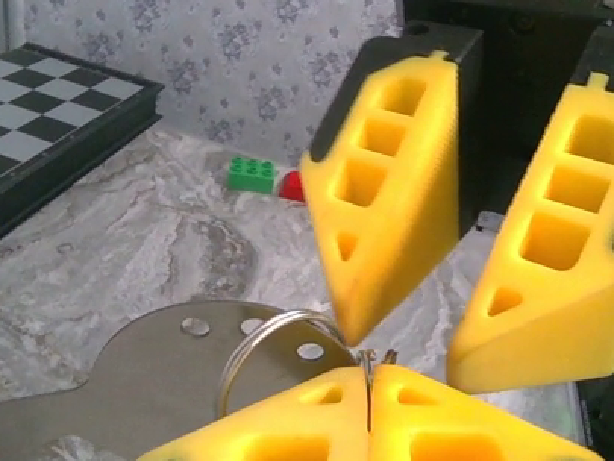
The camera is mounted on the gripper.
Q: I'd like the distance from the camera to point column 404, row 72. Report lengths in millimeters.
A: 132 millimeters.
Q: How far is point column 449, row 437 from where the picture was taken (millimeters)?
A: The camera is 72 millimeters from point column 449, row 437.
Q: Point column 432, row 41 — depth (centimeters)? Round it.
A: Depth: 14 centimeters.
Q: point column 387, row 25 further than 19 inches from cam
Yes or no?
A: Yes.
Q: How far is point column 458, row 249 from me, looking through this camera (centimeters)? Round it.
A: Around 63 centimeters.
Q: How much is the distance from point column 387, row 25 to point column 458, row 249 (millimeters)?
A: approx 264 millimeters
